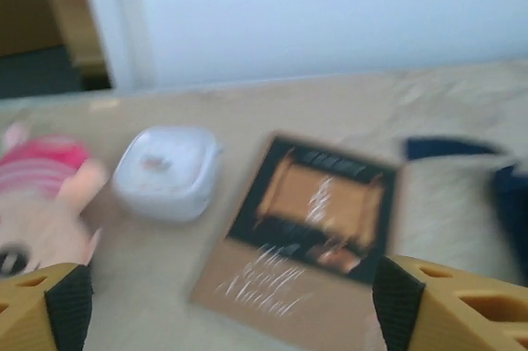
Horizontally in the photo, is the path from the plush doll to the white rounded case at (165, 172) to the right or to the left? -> right
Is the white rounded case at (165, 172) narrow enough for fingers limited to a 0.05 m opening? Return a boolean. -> false
